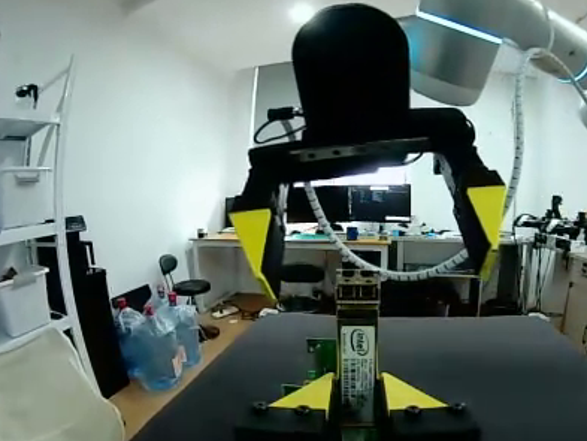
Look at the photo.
[INFO] closest to lens, pixel [197, 207] or pixel [469, 290]: pixel [469, 290]
[INFO] pixel [232, 386] or pixel [185, 79] farther away: pixel [185, 79]
[INFO] depth reading for pixel [221, 94]: 326 cm
[INFO] nearer the camera, pixel [215, 254] or pixel [115, 154]: pixel [115, 154]
